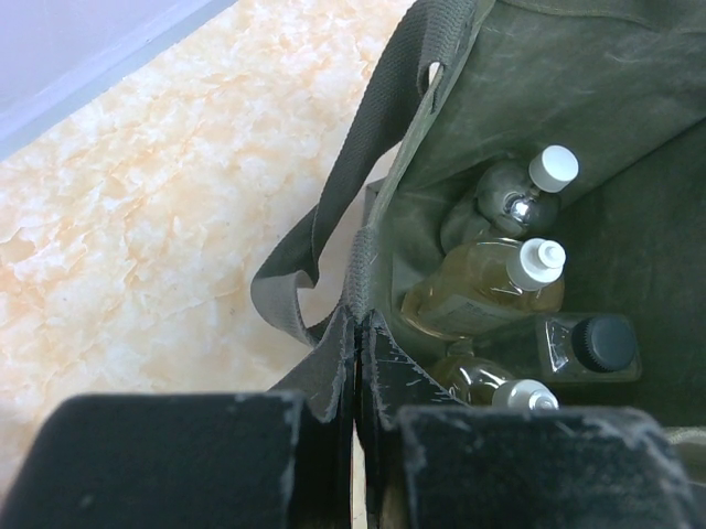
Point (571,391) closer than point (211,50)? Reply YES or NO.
YES.
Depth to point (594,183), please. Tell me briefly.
Roughly 35.7 centimetres from the viewpoint.
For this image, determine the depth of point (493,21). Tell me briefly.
Depth: 23.1 centimetres.
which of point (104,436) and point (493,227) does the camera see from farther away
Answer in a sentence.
It's point (493,227).
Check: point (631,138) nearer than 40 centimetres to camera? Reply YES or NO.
YES.
